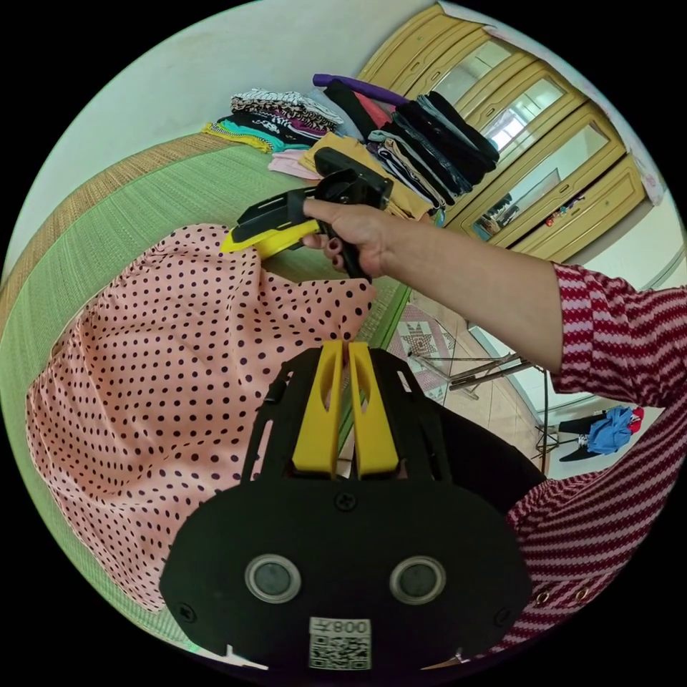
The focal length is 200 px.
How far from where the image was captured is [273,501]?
0.149 feet

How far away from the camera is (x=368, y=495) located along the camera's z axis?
0.159 ft

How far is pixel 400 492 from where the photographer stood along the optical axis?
48mm

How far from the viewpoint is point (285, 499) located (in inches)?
1.83

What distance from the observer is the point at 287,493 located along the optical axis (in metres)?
0.048
